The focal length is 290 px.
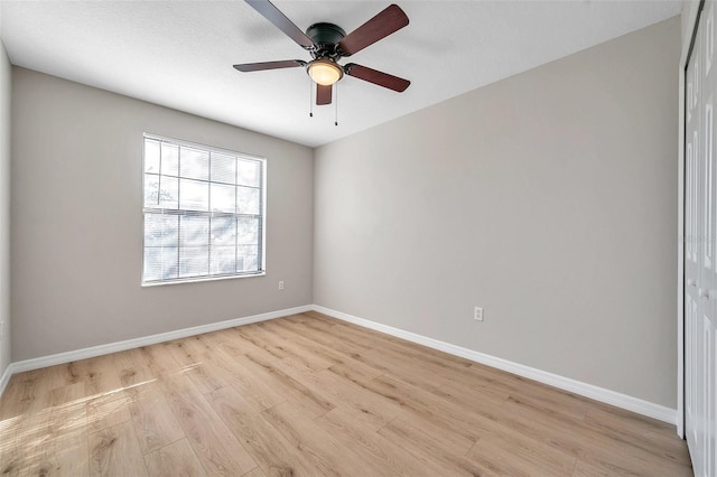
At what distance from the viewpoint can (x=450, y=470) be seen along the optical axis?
146 cm

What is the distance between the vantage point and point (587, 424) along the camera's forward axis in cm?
182

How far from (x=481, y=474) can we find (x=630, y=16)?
2.81 metres

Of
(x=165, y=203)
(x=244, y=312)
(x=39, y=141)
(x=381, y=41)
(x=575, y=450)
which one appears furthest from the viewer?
(x=244, y=312)

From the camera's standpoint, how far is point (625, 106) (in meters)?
2.01

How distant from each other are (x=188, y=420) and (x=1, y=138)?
250 cm

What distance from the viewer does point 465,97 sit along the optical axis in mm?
2828

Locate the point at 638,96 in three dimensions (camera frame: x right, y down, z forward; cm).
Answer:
(187, -95, 197)

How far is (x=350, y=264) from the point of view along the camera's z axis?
4.04 m

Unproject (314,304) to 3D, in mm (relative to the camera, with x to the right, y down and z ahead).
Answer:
(-692, 1025, 4605)

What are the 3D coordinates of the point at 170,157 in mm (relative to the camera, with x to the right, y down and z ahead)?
(-2114, -915, 3318)

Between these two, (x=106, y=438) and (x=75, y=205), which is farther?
(x=75, y=205)

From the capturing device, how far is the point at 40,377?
7.78 feet

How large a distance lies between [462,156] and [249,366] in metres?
2.77

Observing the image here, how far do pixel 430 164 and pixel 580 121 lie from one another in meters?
1.28

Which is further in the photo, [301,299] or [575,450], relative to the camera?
[301,299]

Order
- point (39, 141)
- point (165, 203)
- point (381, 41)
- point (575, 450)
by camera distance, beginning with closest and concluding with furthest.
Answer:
1. point (575, 450)
2. point (381, 41)
3. point (39, 141)
4. point (165, 203)

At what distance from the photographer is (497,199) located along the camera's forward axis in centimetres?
262

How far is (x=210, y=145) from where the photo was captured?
140 inches

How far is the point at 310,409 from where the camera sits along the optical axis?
1.97 m

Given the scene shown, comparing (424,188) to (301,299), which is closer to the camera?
(424,188)

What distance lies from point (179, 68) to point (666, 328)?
4.03 meters

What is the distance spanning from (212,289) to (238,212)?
3.40 ft
